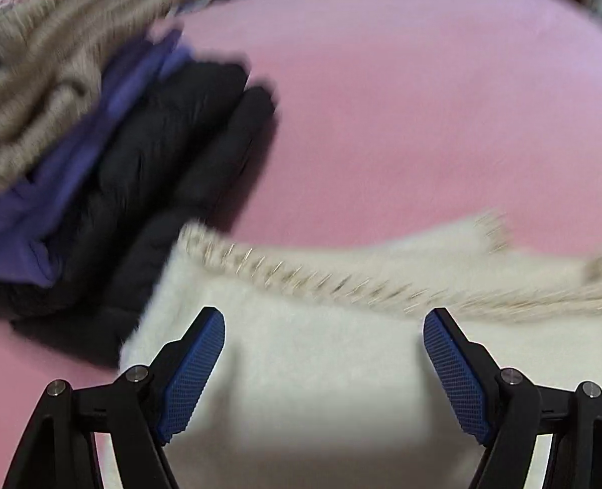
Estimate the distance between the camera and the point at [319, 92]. 0.285 m
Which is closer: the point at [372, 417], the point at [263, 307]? the point at [372, 417]
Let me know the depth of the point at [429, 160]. 0.205 m
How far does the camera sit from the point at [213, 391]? 0.138 m
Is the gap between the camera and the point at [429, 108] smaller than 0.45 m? yes
